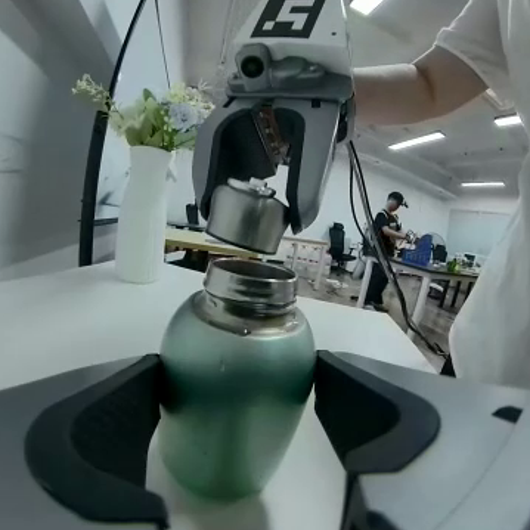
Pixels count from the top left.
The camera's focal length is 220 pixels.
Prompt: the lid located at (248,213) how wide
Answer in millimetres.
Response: 44 mm.

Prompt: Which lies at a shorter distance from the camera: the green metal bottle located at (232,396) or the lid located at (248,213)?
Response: The green metal bottle.

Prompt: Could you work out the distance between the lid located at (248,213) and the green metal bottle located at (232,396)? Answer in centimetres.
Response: 9 cm.

